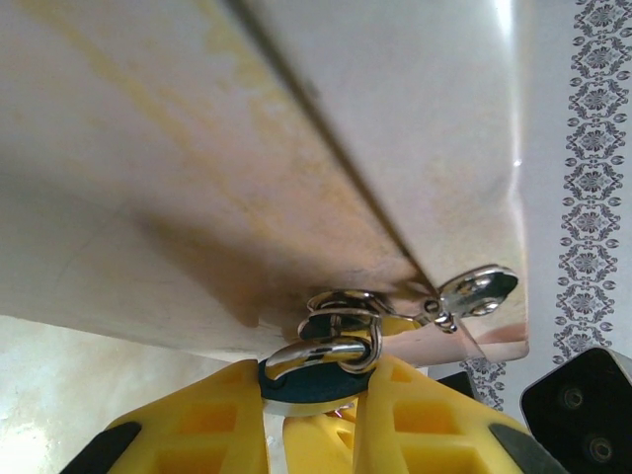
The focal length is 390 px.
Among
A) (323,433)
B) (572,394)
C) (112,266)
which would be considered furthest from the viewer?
(572,394)

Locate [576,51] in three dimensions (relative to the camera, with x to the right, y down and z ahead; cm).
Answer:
(39.9, -28.2, 57.4)

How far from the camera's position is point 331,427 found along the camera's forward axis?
119 mm

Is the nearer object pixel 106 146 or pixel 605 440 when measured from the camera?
pixel 106 146

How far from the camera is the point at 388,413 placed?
0.068 meters

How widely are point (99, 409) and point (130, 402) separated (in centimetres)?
1.4

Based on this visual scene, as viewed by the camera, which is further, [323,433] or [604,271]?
[604,271]

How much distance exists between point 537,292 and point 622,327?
0.368 ft

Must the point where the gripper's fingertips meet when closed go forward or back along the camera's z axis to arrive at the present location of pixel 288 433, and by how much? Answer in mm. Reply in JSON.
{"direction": "forward", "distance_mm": 29}

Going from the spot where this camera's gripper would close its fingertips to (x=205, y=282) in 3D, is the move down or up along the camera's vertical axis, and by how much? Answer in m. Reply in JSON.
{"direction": "up", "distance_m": 0.027}

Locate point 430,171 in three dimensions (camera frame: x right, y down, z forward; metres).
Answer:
(0.014, -0.008, 0.045)

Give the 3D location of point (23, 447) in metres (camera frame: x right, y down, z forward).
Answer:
(-0.095, 0.069, 0.127)

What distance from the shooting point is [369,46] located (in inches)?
1.26

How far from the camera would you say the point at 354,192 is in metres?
0.047

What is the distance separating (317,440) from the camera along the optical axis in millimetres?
118

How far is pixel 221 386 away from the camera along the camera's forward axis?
76 mm

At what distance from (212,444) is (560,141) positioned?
0.681 meters

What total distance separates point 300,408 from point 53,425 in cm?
11.1

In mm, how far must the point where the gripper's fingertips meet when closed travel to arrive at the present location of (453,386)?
117

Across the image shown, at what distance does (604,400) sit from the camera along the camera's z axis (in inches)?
5.15

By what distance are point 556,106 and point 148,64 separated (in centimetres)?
70.4

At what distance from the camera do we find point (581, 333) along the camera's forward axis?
0.566 meters

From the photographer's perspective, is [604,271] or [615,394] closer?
[615,394]

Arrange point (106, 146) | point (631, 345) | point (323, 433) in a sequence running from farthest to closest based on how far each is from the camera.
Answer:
point (631, 345) > point (323, 433) > point (106, 146)

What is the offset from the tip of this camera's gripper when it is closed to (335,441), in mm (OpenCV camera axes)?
(7, 27, 23)

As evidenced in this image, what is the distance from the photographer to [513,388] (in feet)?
1.999

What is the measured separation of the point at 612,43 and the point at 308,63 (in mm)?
728
